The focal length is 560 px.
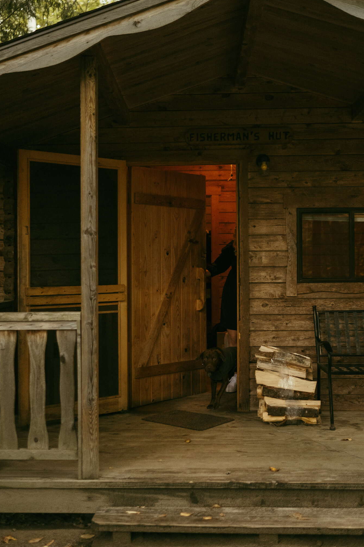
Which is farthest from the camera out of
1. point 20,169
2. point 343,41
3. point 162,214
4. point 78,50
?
point 162,214

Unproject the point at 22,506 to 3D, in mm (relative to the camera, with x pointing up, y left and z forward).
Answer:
(-1477, 1015, 3572)

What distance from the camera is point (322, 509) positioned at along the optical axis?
11.5 ft

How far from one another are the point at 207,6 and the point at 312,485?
3.10 m

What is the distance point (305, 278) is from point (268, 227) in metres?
0.59

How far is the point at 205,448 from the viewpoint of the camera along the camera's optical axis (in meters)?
4.20

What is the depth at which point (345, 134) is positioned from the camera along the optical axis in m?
5.37

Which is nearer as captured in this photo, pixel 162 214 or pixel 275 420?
pixel 275 420

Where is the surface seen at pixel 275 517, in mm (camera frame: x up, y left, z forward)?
(-1444, -554, 3372)

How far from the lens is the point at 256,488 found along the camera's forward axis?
352 centimetres

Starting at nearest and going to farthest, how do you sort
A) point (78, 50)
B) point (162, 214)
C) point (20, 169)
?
point (78, 50) < point (20, 169) < point (162, 214)

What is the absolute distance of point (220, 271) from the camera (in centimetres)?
612

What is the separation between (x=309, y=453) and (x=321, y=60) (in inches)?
119

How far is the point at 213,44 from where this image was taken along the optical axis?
14.5 feet

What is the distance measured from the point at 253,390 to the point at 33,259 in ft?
7.78

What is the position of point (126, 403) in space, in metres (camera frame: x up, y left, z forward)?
(-1.24, 0.54, 5.39)

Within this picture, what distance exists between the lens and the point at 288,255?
17.6 ft

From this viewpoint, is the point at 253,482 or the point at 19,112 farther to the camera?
the point at 19,112

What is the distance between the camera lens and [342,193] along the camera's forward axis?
537 cm

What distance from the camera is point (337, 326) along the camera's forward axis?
527cm

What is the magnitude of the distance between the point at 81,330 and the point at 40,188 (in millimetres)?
1861

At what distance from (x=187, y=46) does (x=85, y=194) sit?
5.05 feet

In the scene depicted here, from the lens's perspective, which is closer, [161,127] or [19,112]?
[19,112]
